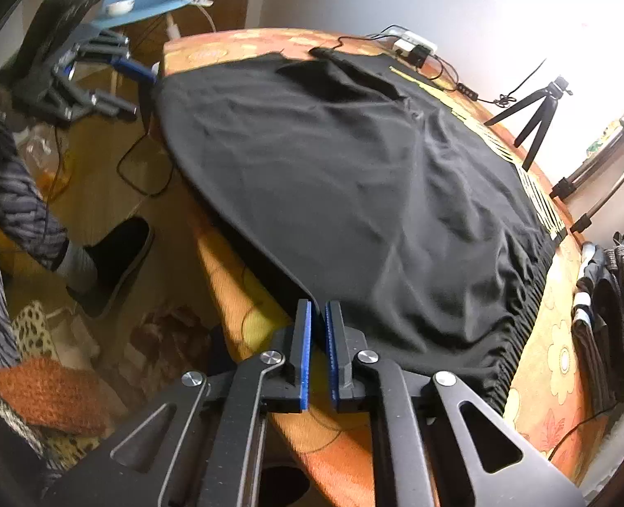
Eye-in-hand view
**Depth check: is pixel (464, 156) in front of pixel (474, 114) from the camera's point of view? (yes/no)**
yes

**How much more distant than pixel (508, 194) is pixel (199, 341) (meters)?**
0.179 m

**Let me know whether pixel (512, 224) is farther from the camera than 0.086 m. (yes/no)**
yes

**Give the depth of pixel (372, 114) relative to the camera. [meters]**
0.221 m

